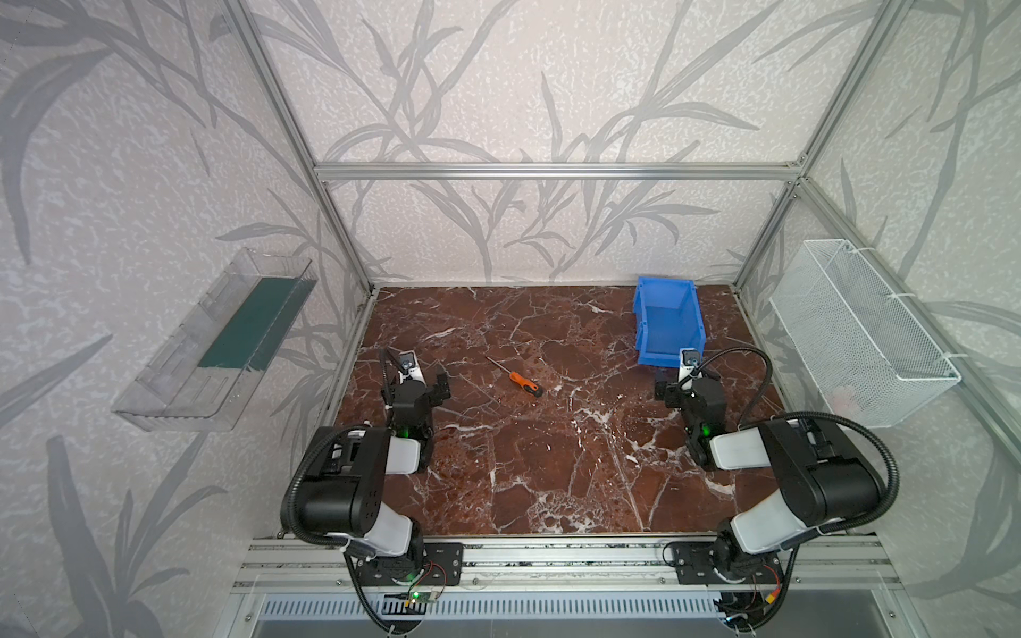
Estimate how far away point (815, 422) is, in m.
0.519
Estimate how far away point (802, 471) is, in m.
0.470
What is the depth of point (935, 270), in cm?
67.6
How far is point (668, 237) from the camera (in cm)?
116.1
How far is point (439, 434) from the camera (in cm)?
92.7
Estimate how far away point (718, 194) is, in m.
1.047
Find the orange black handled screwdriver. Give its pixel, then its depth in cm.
(527, 385), 97.9 cm
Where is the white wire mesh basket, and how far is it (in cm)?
(866, 357), 65.6 cm
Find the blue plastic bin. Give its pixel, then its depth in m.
(667, 317), 1.148 m
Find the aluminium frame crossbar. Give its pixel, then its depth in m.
(786, 171), 0.960 m
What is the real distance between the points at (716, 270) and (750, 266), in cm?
9.5
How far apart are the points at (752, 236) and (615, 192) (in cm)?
44.7
